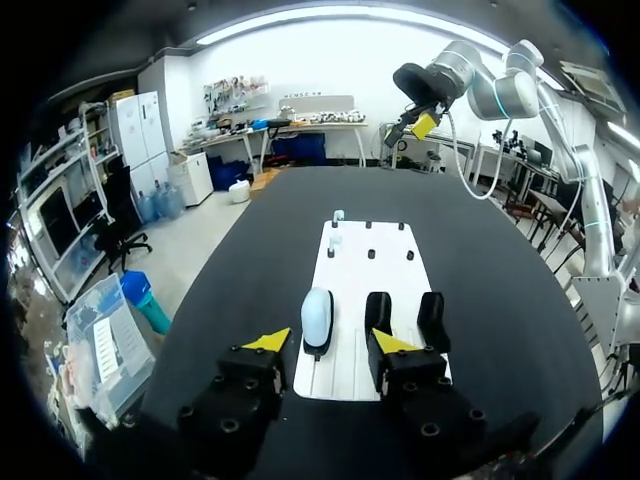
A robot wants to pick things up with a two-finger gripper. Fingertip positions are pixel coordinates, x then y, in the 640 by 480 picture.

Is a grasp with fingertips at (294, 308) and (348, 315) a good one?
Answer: Yes

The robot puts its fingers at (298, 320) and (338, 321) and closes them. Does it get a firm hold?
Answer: Yes

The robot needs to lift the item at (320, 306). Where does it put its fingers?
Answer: [[295, 320], [341, 323]]

